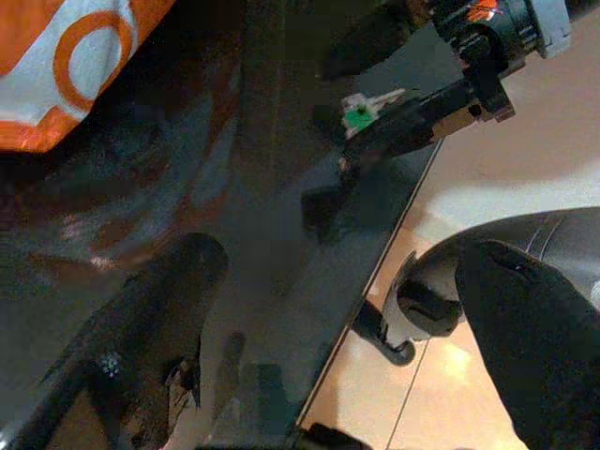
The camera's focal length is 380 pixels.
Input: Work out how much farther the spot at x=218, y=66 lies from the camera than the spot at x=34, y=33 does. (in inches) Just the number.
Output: 3.5
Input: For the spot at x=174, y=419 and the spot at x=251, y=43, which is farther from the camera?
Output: spot at x=251, y=43
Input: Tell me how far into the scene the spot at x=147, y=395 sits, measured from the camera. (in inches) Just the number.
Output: 2.5
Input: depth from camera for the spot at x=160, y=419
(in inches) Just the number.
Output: 2.7
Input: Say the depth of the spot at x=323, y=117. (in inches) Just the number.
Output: 10.1
